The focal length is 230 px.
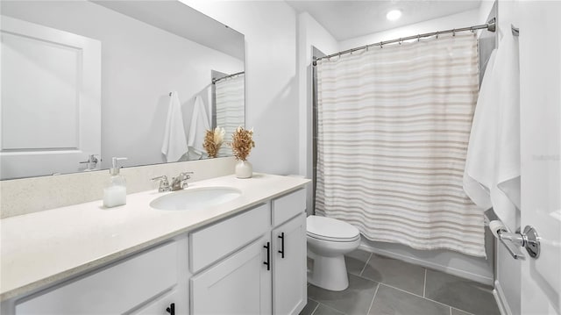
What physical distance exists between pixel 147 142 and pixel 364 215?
191 centimetres

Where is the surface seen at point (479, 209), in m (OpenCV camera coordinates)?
(1.49, 0.39, 1.75)

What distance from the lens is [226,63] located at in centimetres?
163

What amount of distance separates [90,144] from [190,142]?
1.63 feet

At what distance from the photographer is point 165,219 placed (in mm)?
788

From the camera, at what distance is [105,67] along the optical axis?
1047 millimetres

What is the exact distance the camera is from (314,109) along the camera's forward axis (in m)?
2.55

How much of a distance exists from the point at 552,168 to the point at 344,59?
2.01 metres

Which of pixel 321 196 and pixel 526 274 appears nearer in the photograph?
pixel 526 274

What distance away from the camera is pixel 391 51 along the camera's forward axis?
6.57 ft

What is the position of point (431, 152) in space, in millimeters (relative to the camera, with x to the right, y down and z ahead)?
(1214, -42, 1874)

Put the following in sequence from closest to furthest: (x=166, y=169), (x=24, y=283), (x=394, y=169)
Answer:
1. (x=24, y=283)
2. (x=166, y=169)
3. (x=394, y=169)

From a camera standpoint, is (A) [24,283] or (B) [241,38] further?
(B) [241,38]

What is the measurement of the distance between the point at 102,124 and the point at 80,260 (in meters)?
0.73

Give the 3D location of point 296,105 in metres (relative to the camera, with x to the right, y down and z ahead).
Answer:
(0.17, -0.54, 2.43)

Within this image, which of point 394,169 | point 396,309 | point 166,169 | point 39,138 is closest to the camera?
point 39,138

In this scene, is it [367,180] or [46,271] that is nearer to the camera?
[46,271]

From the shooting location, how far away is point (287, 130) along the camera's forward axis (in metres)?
2.27

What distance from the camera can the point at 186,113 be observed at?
139 centimetres

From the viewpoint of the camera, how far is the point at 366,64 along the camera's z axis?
82.7 inches

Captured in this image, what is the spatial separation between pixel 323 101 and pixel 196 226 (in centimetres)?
192

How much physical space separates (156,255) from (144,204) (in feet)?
1.22

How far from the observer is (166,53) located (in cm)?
128
